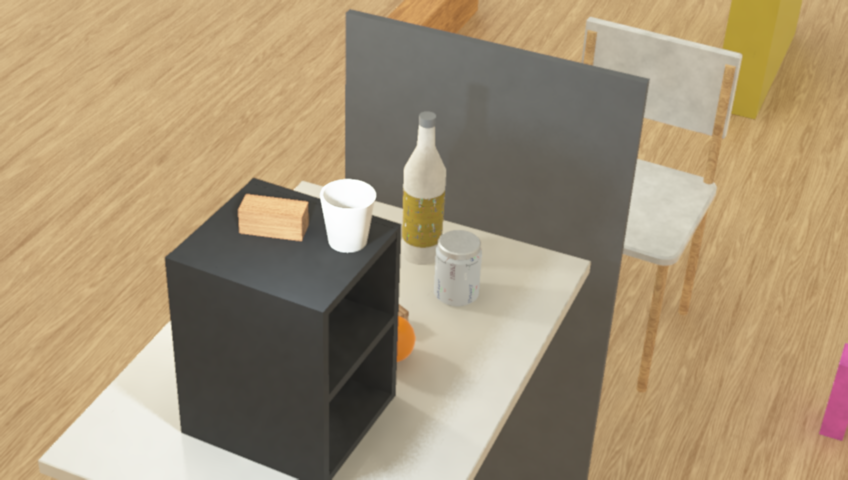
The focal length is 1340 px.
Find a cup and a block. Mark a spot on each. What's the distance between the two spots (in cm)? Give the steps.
Cup: pixel (347, 213), depth: about 189.9 cm
Block: pixel (273, 217), depth: about 195.4 cm
Difference in the image plane: about 11.1 cm
Depth difference = 195.4 - 189.9 = 5.5 cm
Total distance = sqrt(difference in the image plane^2 + depth difference^2) = sqrt(11.1^2 + 5.5^2) = 12.4 cm
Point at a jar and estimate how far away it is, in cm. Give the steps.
Location: (457, 268)
Edges: (456, 305), (460, 230)
Apparent size = sqrt((460 - 456)^2 + (305 - 230)^2) = 75 px
Physical size: about 13.5 cm
Depth = focal length * physical size / apparent size = 1340 * 13.5 / 75 = 241.2 cm
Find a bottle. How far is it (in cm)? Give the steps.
Location: (423, 197)
Edges: (404, 187), (444, 189)
Apparent size = sqrt((444 - 404)^2 + (189 - 187)^2) = 40 px
Physical size: about 7.2 cm
Depth = focal length * physical size / apparent size = 1340 * 7.2 / 40 = 241.2 cm
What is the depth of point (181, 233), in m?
4.168
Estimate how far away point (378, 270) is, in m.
2.066
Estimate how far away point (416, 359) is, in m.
2.294
